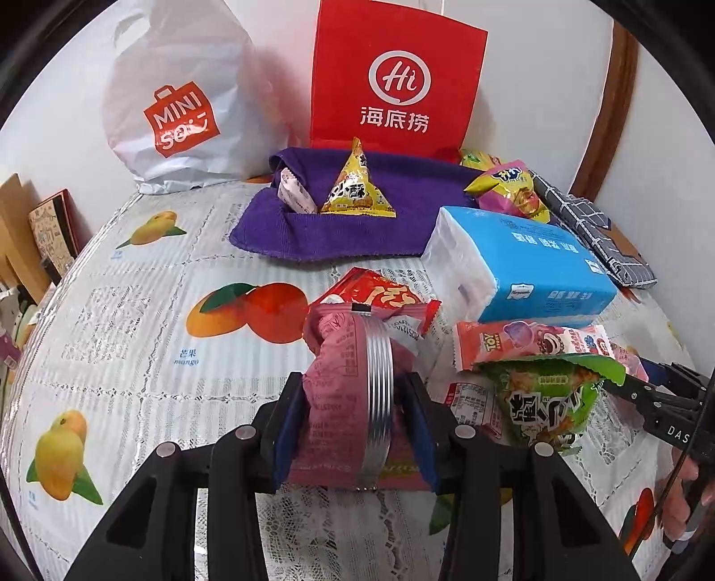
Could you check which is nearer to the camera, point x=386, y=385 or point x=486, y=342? Point x=386, y=385
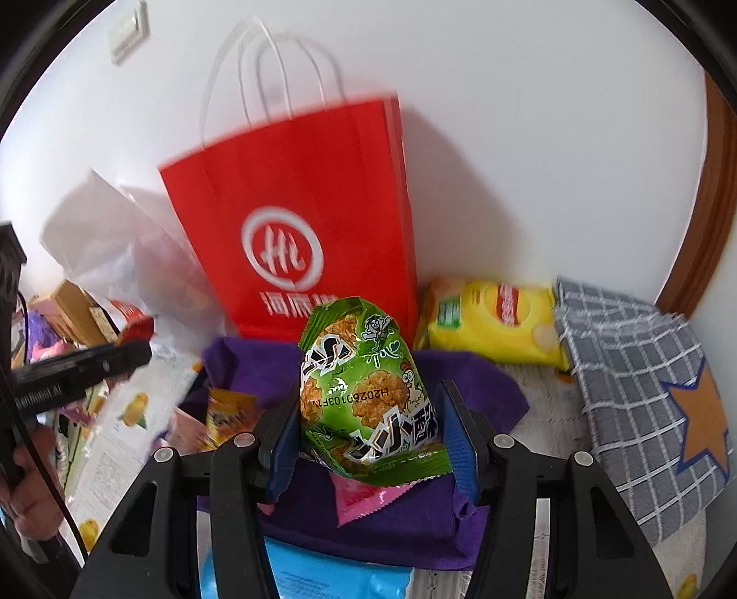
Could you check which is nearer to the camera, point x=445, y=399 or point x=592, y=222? Point x=445, y=399
